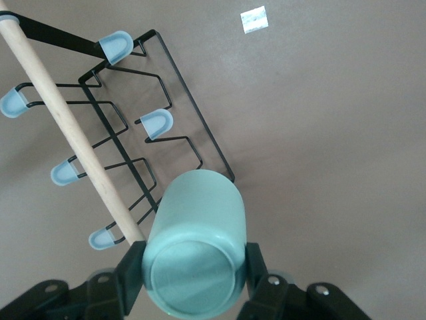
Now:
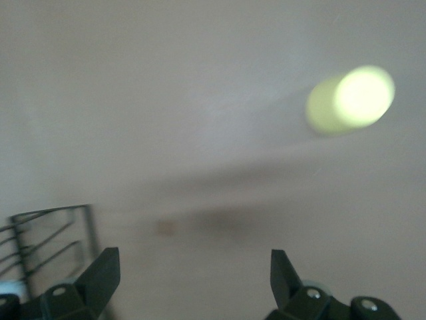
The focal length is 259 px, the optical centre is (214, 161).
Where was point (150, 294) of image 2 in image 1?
[261, 108]
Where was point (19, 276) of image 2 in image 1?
[114, 145]
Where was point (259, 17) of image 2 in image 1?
out of view
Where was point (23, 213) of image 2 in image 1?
[94, 72]
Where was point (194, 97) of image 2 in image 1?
out of view
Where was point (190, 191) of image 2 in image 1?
out of view
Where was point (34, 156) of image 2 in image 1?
out of view
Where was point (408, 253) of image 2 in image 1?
out of view
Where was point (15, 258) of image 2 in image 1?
[103, 127]
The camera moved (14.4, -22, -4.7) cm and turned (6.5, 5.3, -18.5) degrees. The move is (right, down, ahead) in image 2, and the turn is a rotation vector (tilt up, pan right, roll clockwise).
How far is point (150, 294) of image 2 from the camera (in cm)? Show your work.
Same point in image 1: (261, 108)
Lens distortion: small
Without the rotation = (261, 108) rotated by (-6.5, -5.3, 18.5) degrees = (246, 151)
Disparity in y = 151 - 294 = -143 px
Pixels from centre = 151 - 161 = -10 px
Depth = (focal length * move down - pixels from centre * move ahead) / disparity = (259 * (-22) - (-10) * (-4.7)) / (-143) = (-5698 - 47) / (-143) = -5745 / (-143) = 40.2 cm
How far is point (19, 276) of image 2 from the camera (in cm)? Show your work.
Same point in image 1: (114, 145)
Lens distortion: small
Without the rotation = (114, 145) rotated by (-6.5, -5.3, 18.5) degrees = (93, 138)
Disparity in y = 138 - 276 = -138 px
Pixels from centre = 138 - 161 = -23 px
Depth = (focal length * move down - pixels from centre * move ahead) / disparity = (259 * (-22) - (-23) * (-4.7)) / (-138) = (-5698 - 108.1) / (-138) = -5806.1 / (-138) = 42.1 cm
